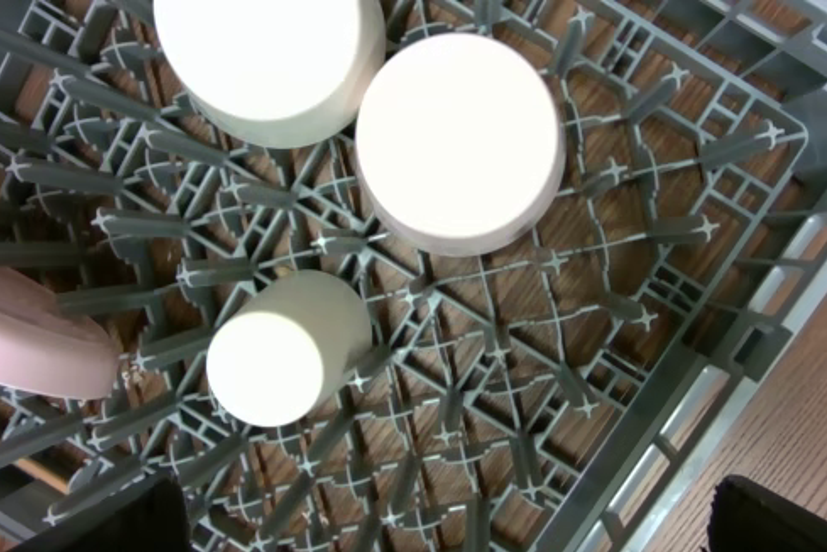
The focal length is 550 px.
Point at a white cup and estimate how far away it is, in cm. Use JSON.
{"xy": [291, 341], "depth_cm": 25.7}
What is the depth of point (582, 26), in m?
0.262
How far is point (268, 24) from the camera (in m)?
0.259
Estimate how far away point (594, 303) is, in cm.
35.3
